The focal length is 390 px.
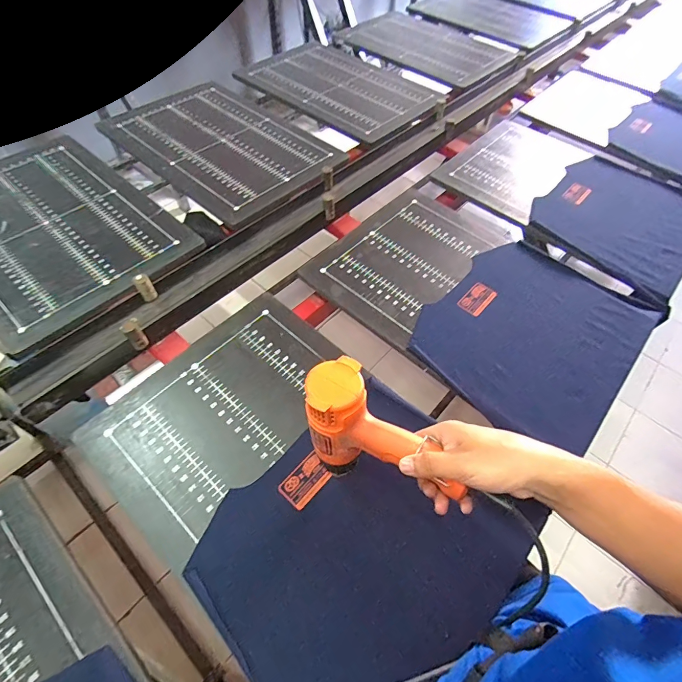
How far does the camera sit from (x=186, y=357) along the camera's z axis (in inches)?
26.94

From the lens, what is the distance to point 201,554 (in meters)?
0.506

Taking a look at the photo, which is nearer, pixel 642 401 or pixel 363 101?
pixel 363 101

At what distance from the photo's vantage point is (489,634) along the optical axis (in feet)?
1.365

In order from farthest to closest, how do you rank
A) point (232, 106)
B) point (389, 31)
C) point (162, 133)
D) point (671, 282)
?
point (389, 31) > point (232, 106) > point (162, 133) > point (671, 282)

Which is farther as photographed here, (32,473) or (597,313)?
(32,473)

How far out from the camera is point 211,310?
1.837m

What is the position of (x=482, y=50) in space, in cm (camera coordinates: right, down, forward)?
(56.3, -115.4, 155.0)

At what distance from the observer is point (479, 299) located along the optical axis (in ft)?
2.599

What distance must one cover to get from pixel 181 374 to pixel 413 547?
17.99 inches

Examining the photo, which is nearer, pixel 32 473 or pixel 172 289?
pixel 172 289

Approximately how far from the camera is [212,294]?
0.801 metres

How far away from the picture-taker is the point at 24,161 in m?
1.007

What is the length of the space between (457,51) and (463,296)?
4.338 ft

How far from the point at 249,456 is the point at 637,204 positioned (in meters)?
1.061

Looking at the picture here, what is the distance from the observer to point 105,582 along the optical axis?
1.148 m

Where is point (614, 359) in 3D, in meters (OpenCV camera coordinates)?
(0.521, 0.035, 0.744)

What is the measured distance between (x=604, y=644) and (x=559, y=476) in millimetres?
126

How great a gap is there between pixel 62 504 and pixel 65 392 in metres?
0.983

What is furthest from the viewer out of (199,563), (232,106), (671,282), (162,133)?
(232,106)

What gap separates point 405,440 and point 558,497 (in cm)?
13.7

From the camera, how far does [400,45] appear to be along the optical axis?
166.2 centimetres

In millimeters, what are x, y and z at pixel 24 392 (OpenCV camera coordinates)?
(-510, 83, 630)
